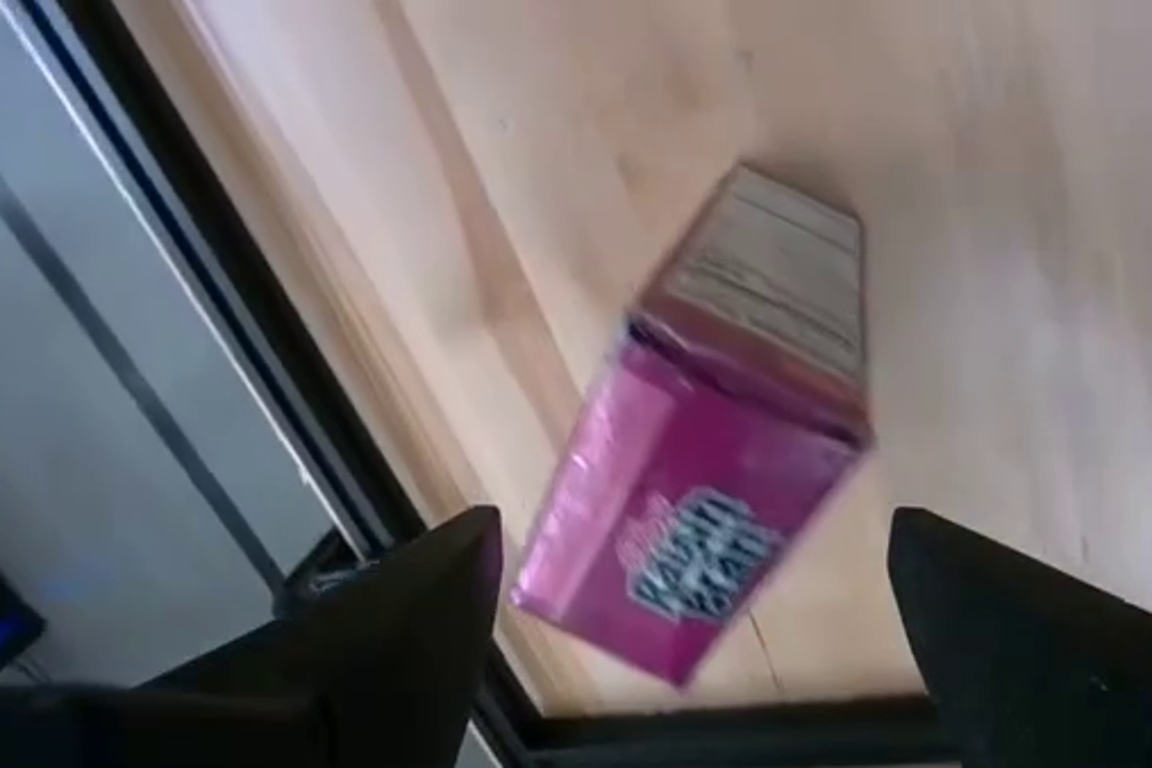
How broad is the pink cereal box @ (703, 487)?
41 mm

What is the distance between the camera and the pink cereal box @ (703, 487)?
121 mm

